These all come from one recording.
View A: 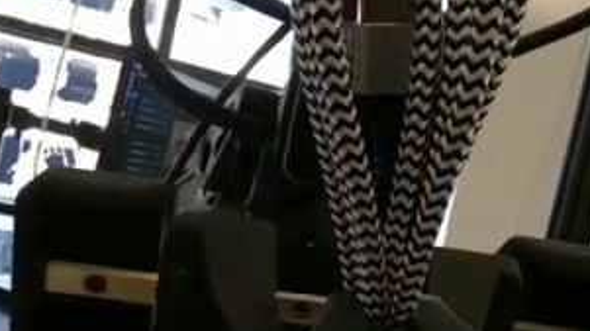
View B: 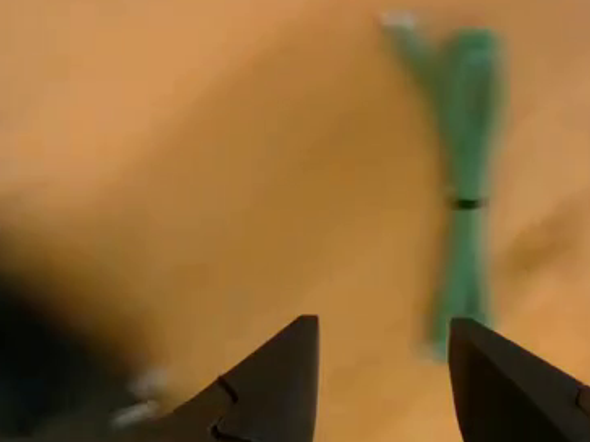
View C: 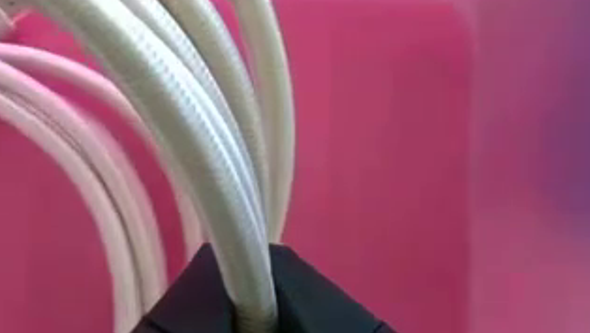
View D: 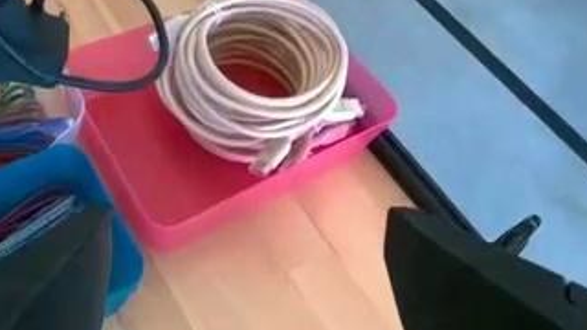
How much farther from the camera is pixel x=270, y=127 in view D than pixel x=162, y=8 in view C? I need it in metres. 0.39 m
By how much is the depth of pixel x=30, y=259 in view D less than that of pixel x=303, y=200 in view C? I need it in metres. 0.12 m
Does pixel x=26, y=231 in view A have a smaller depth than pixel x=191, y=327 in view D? yes
